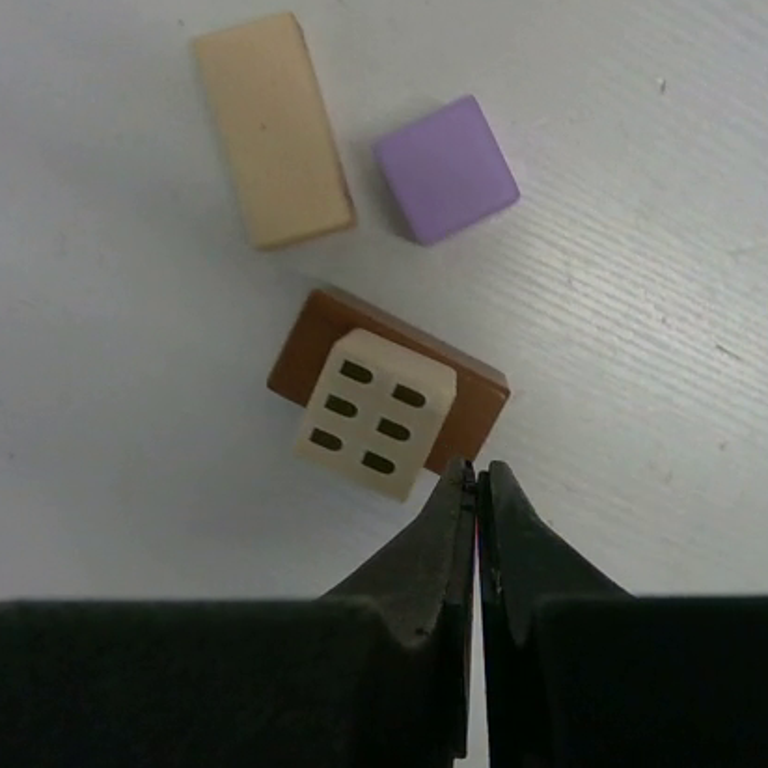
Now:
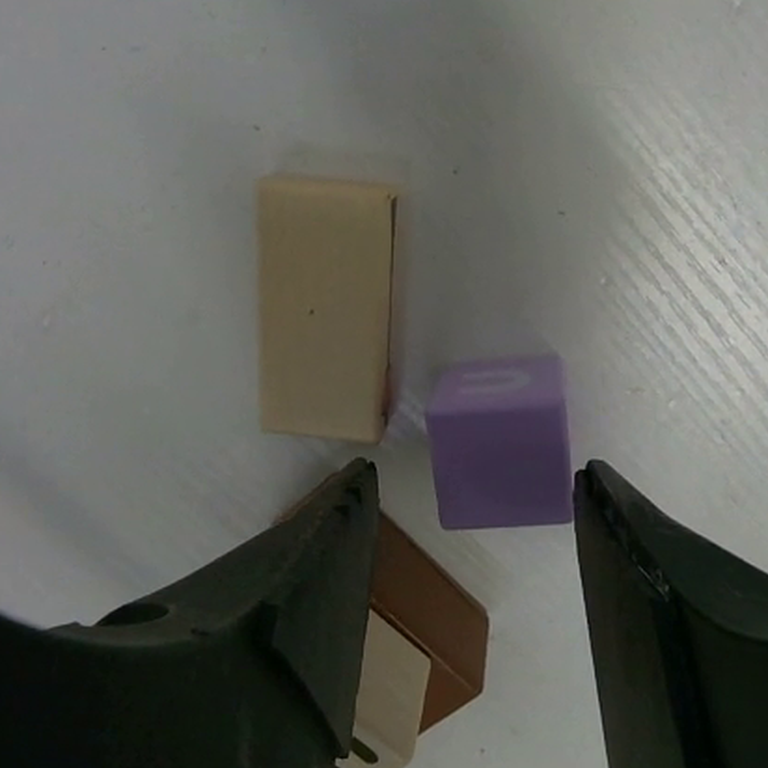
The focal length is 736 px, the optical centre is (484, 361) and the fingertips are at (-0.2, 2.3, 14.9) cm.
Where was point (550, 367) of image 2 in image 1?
[467, 103]
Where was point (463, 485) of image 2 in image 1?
[422, 197]
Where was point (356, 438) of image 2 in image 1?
[334, 225]
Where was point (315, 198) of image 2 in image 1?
[238, 34]
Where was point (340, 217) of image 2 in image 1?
[260, 41]
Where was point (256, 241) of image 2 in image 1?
[204, 86]
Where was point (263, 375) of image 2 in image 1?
[242, 195]
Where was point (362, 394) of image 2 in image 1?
[325, 182]
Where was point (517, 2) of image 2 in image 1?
out of view
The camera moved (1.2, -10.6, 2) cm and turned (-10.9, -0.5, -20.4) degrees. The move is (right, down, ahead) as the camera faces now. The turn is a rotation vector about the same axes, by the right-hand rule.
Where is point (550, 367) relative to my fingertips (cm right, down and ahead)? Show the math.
Same point in image 1: (467, 103)
Lens distortion: small
With the camera's turn undone = (467, 103) rotated by (10.9, 0.5, 20.4) degrees = (598, -52)
Parallax in y = -52 − 367 = -419 px
Pixels from centre = -52 − 361 = -413 px
Depth = (focal length × move down − pixels from centre × move ahead) / parallax = (736 × (-10.6) − (-413) × 2) / (-419) = (-7801.6 − (-826)) / (-419) = -6975.6 / (-419) = 16.6 cm
Right of the camera = (x − centre x) × depth / focal length = (550 − 484) × 16.6 / 736 = 1.5 cm
Down from the camera = (y − centre y) × depth / focal length = (367 − 361) × 16.6 / 736 = 0.1 cm
Offset = (right, down, depth) − fingertips = (1.5, 0.1, 16.6) − (-0.2, 2.3, 14.9) = (1.7, -2.2, 1.7) cm
Between the fingers? no
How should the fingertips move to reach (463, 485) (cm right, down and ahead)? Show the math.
Same point in image 1: (422, 197)
Lens distortion: small
With the camera's turn undone = (422, 197) rotated by (10.9, 0.5, 20.4) degrees = (515, 33)
Parallax in y = 33 − 485 = -452 px
Pixels from centre = 33 − 361 = -328 px
Depth = (focal length × move down − pixels from centre × move ahead) / parallax = (736 × (-10.6) − (-328) × 2) / (-452) = (-7801.6 − (-656)) / (-452) = -7145.6 / (-452) = 15.8 cm
Right of the camera = (x − centre x) × depth / focal length = (463 − 484) × 15.8 / 736 = -0.5 cm
Down from the camera = (y − centre y) × depth / focal length = (485 − 361) × 15.8 / 736 = 2.7 cm
Offset = (right, down, depth) − fingertips = (-0.5, 2.7, 15.8) − (-0.2, 2.3, 14.9) = (-0.3, 0.4, 0.9) cm
Between the fingers? yes
